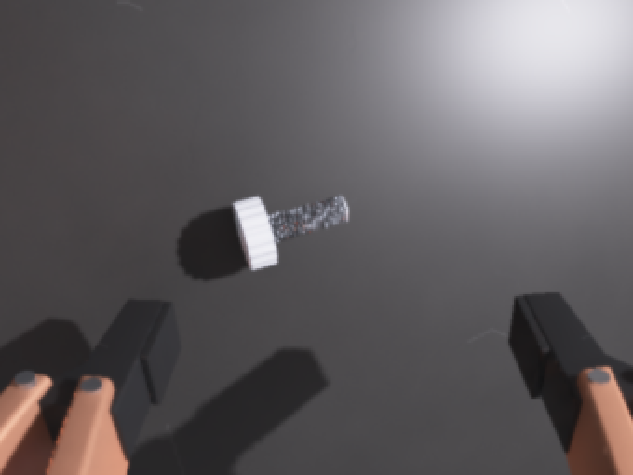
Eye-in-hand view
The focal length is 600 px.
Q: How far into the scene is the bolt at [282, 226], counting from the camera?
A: 16.4 cm
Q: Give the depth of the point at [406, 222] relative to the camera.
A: 18.6 cm
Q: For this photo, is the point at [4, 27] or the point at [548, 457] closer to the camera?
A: The point at [4, 27]
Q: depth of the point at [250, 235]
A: 15.5 cm
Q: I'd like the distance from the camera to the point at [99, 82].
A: 15.8 cm
